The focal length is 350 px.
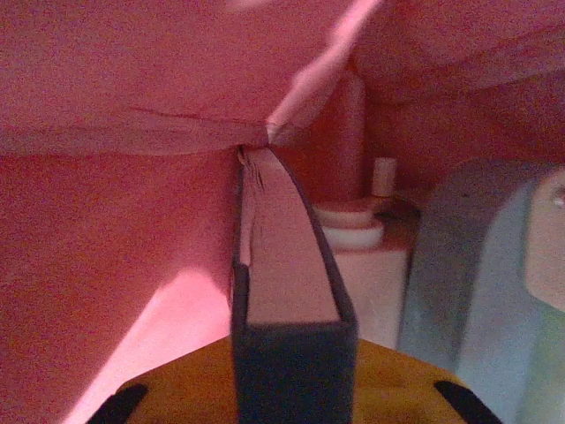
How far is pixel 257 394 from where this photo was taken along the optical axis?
0.050 m

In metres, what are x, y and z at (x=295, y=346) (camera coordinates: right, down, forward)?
(0.001, 0.020, 0.050)

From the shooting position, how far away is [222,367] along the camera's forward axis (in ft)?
0.229

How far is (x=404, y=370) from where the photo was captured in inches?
2.64

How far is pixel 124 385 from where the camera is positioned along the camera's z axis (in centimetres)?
6.4

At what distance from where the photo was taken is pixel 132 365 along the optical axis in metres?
0.141

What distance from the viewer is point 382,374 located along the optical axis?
0.227 ft

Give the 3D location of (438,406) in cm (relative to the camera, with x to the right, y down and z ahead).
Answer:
(2.5, 3.2, 5.6)

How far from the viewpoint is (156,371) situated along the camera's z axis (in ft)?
0.224

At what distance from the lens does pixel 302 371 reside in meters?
0.050

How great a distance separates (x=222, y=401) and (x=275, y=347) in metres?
0.018

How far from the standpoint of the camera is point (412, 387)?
0.201 feet

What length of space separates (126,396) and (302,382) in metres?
0.033

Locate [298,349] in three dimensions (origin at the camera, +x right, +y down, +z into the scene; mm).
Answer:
(2, 20, 50)
